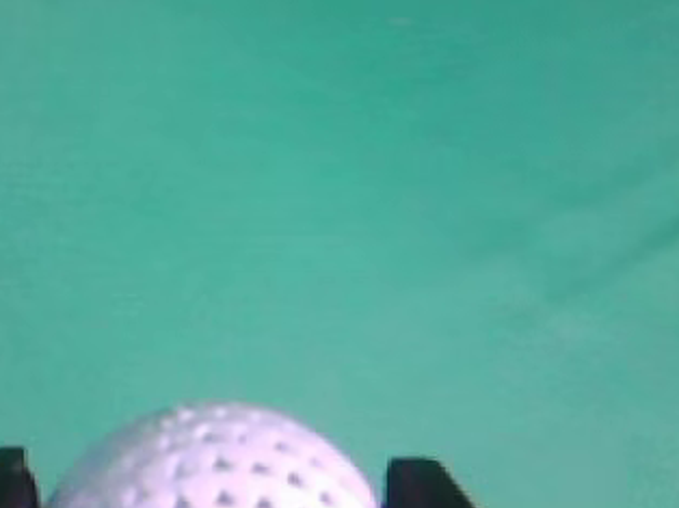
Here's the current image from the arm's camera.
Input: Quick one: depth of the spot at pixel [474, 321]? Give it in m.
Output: Estimated at 0.281 m.
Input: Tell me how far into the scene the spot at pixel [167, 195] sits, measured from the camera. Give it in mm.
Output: I'd estimate 289 mm.
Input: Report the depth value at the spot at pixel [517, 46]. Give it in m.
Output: Roughly 0.346 m.
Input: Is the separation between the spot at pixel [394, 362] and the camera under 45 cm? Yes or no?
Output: Yes
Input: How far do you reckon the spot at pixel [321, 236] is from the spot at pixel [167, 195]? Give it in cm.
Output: Around 4.4 cm.
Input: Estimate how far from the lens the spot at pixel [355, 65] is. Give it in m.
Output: The spot at pixel [355, 65] sits about 0.331 m away.
